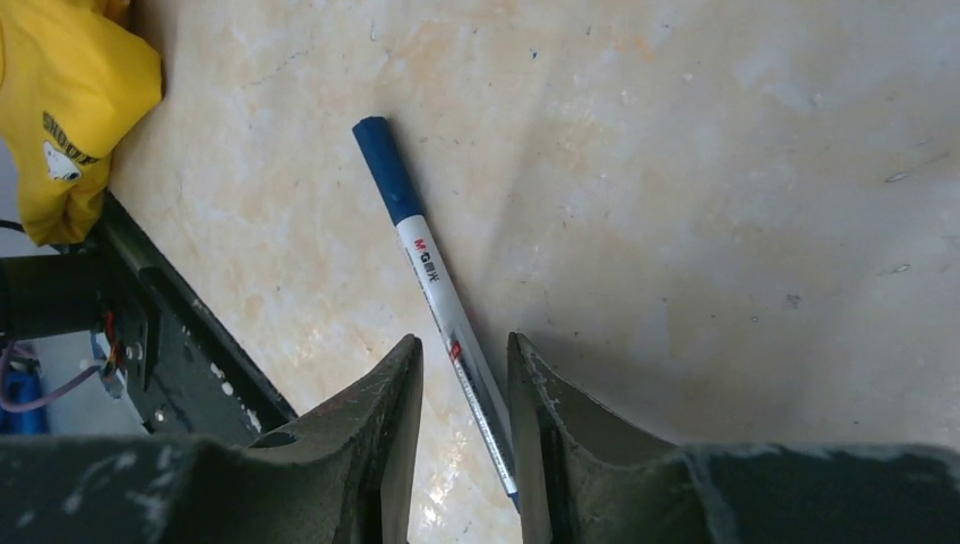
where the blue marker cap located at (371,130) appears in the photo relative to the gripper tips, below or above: above
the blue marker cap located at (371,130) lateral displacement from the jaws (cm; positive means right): -3
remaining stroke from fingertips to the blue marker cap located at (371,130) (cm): 7
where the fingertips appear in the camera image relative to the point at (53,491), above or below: above
